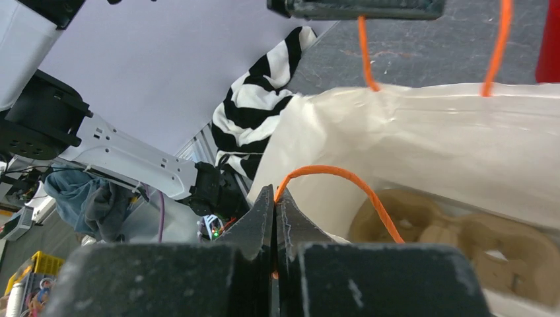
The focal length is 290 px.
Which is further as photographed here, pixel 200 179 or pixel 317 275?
pixel 200 179

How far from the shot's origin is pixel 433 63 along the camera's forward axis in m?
0.52

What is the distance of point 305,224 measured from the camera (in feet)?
0.31

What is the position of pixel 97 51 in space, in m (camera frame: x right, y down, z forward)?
(-0.388, -0.232, 0.605)

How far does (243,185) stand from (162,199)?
0.956ft

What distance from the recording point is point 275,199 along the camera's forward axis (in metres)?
0.12

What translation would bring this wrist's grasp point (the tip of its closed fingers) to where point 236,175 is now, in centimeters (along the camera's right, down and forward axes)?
(-9.4, 1.9, 50.3)

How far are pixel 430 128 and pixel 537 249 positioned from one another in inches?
6.75

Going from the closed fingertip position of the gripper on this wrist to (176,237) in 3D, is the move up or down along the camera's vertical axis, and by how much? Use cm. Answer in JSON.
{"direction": "down", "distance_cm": 17.4}

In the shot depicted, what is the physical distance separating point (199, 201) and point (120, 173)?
141 millimetres

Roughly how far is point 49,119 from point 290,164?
30.7cm

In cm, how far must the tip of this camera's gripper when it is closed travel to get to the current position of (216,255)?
11.7

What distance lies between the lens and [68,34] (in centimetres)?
56.4

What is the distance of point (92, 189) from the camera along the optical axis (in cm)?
80.9

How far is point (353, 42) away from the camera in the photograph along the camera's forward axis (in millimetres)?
658

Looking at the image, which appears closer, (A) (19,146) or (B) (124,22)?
(A) (19,146)

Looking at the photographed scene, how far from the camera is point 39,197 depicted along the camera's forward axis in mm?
1197

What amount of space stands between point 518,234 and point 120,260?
0.37 metres

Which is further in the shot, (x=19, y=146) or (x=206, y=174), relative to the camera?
(x=206, y=174)

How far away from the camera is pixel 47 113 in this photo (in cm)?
34.7

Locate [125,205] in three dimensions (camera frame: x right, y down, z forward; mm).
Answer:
(-460, 137, 855)

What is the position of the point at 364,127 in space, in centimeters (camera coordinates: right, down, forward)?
(8.2, -3.0, 27.2)

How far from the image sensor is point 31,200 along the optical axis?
121.0cm

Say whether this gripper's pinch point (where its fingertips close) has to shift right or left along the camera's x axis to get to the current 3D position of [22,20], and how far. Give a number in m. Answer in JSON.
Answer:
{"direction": "left", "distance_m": 0.190}

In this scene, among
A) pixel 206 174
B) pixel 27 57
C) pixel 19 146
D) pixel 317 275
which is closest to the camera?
pixel 317 275

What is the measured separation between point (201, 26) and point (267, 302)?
715 mm

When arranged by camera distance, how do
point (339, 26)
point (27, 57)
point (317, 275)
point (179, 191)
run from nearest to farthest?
1. point (317, 275)
2. point (27, 57)
3. point (179, 191)
4. point (339, 26)
